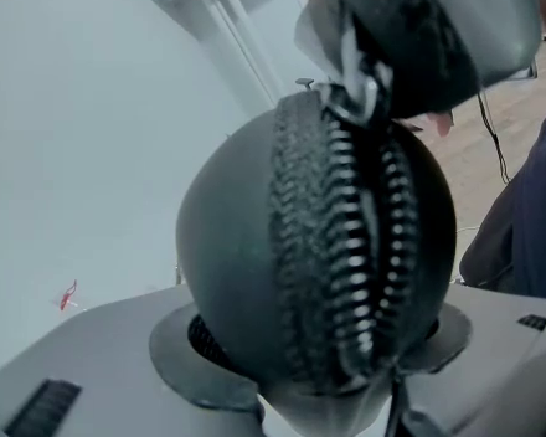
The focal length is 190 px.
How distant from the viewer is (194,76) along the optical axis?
117.4 centimetres

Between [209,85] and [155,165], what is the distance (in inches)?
43.79

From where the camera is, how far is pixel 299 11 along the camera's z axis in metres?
1.147

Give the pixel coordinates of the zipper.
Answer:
[343, 246]

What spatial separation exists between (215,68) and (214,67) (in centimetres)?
1.8

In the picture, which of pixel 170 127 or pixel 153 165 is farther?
pixel 170 127

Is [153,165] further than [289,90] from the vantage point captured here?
No

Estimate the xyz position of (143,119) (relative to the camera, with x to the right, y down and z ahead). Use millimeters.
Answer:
(-591, -396, 700)

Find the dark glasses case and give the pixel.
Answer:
[312,272]

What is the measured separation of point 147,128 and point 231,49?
1.322 meters

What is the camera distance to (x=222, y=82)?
1.637 metres

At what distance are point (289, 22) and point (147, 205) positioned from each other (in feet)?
6.643

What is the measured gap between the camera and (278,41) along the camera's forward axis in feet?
4.487

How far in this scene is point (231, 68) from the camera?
157.6 centimetres

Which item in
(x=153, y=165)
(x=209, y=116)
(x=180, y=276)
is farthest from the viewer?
(x=209, y=116)

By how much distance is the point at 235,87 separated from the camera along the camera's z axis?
172.3cm

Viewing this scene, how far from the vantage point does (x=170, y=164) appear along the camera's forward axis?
796mm

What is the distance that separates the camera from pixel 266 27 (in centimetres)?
126.9

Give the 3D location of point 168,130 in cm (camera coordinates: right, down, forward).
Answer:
(-53.2, -40.1, 82.7)
